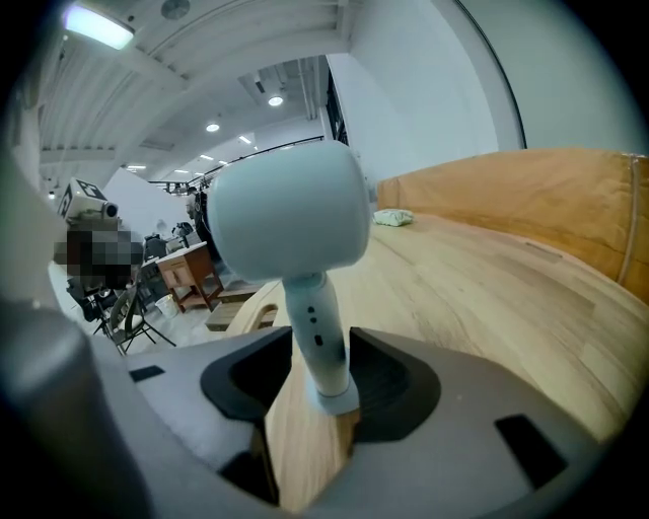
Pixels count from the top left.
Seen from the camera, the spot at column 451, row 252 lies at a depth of 30 centimeters.
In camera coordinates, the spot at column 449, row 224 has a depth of 52 centimeters.
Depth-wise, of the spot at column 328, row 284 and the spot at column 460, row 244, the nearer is the spot at column 328, row 284.
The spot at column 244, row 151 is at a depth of 478 centimeters.
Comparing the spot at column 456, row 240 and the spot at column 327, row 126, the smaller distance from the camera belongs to the spot at column 456, row 240.
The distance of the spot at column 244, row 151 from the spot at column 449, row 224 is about 671 centimeters.
